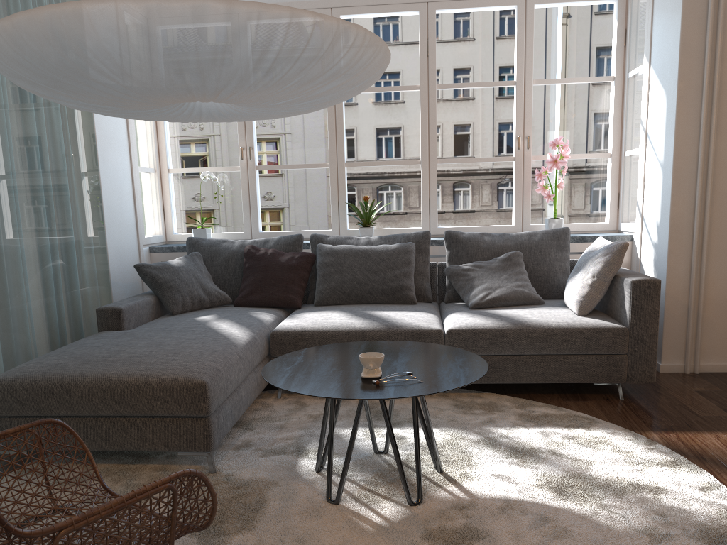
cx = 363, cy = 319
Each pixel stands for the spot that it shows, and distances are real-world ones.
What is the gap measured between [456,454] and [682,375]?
1.89 meters

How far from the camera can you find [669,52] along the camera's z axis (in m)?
3.66

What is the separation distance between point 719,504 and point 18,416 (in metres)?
2.70

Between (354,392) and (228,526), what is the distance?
64cm

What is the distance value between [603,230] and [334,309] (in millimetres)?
2200

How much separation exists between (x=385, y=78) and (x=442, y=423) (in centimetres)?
5900

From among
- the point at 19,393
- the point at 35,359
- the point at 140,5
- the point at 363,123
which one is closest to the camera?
the point at 140,5

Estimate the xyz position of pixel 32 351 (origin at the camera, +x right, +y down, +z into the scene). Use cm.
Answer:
(-171, 16, 323)

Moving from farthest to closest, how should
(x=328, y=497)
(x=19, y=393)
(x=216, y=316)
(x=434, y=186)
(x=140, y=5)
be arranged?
1. (x=434, y=186)
2. (x=216, y=316)
3. (x=19, y=393)
4. (x=328, y=497)
5. (x=140, y=5)

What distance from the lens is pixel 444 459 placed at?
2628 mm

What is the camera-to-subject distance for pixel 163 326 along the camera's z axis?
3478 mm

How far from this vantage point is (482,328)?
335 centimetres

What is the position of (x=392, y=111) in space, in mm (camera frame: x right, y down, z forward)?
(2651, -19246, 57889)

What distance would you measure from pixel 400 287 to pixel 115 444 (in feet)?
6.59

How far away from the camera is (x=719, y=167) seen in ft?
11.9

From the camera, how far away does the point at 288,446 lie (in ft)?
9.25

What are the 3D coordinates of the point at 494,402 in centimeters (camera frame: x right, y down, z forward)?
(70, 44, 337)

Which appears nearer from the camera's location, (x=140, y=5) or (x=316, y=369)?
(x=140, y=5)

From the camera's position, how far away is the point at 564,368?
333 centimetres

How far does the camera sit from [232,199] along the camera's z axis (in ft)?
203

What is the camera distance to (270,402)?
3.46m

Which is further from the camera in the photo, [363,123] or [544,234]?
[363,123]

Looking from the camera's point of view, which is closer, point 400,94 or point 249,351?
point 249,351
